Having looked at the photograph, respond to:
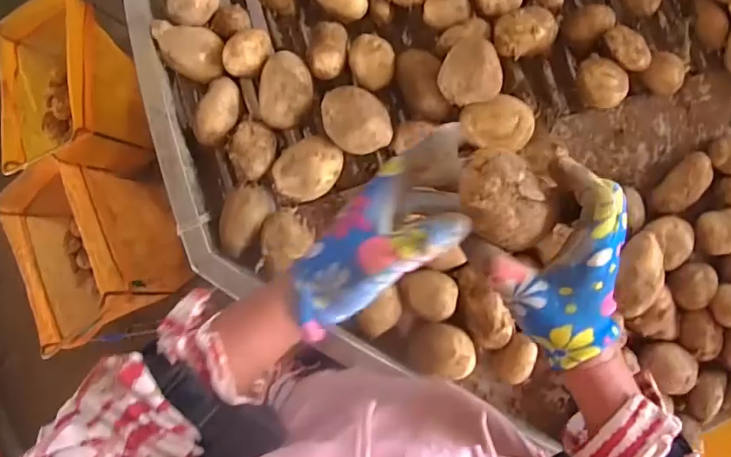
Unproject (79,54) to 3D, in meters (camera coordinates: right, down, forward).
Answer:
(-0.496, -0.284, 0.777)

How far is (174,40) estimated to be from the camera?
50.4cm

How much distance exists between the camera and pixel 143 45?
20.03 inches

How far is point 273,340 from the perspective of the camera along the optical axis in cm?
33.6

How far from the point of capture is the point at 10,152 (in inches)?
30.84

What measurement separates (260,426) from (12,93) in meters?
0.866

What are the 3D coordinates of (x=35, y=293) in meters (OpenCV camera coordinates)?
(-0.607, 0.124, 0.831)

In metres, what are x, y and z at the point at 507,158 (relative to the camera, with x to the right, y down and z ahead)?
(0.087, -0.043, 0.314)

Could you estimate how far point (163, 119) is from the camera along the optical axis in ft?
1.683

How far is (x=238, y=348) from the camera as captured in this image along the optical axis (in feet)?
1.085

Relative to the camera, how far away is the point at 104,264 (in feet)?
2.581

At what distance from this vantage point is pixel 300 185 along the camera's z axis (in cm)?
51.3

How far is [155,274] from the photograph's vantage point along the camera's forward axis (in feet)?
3.442

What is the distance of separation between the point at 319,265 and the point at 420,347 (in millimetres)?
218
